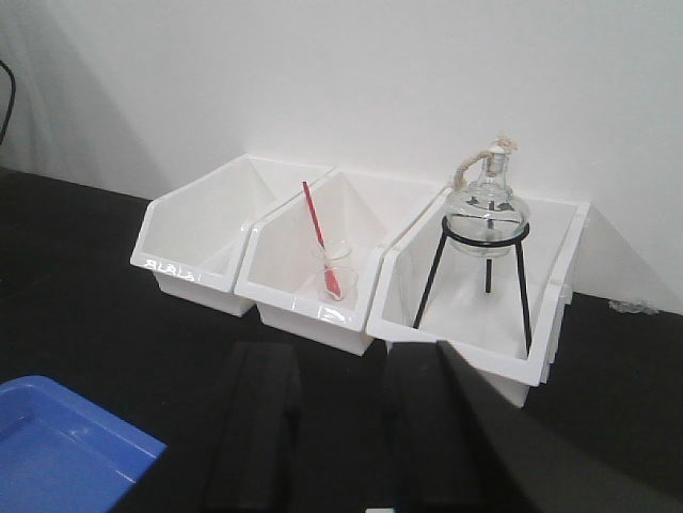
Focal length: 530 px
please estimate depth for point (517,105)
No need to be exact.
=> around 22 in
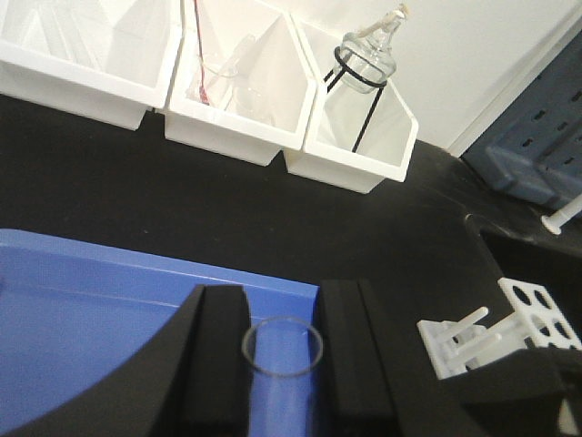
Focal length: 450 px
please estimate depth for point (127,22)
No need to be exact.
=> around 22 in
